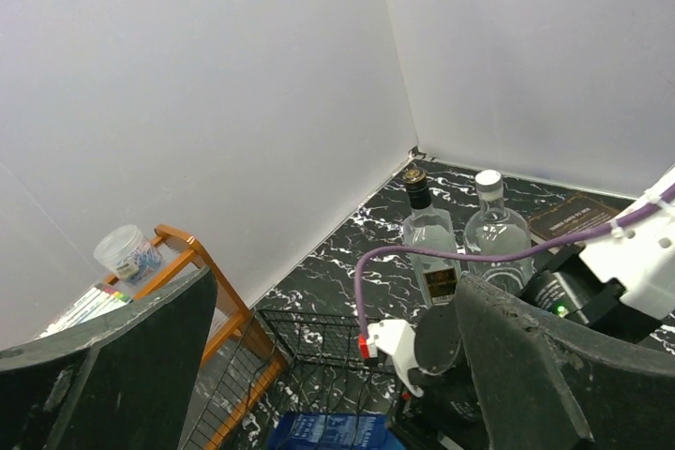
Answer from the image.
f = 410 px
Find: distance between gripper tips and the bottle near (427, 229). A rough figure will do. 41 cm
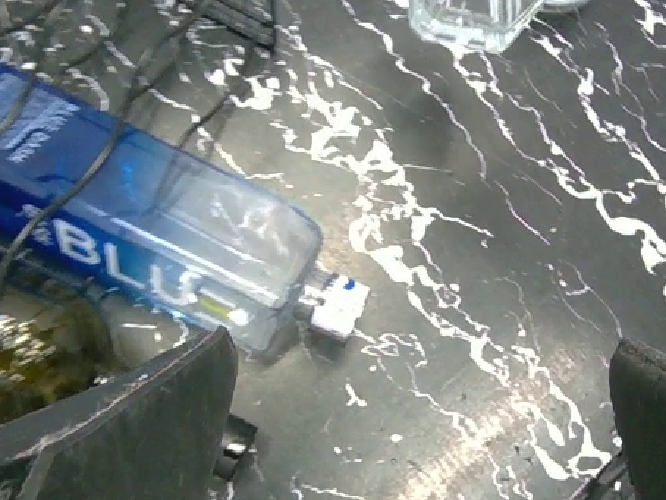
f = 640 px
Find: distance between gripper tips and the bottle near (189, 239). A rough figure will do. 19 cm
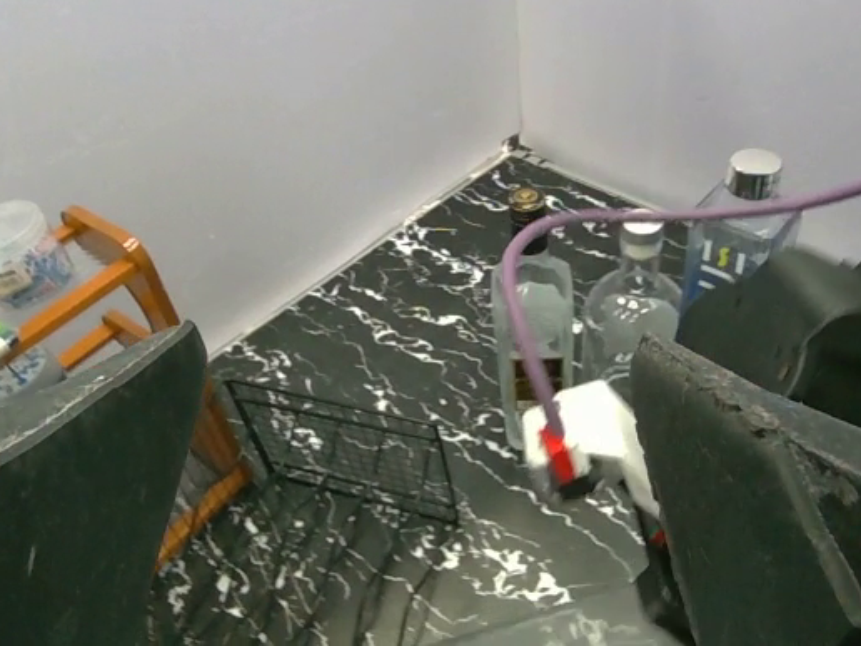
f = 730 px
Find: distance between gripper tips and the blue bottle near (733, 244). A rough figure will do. 42 cm
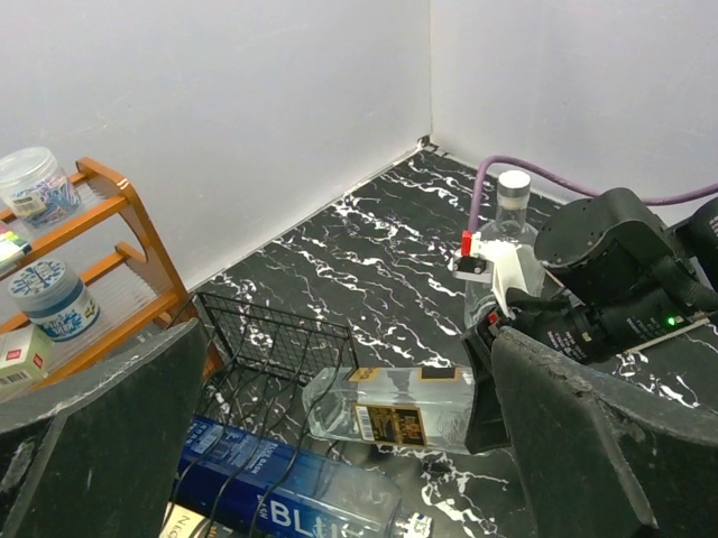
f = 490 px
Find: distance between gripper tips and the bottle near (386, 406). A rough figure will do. 34 cm
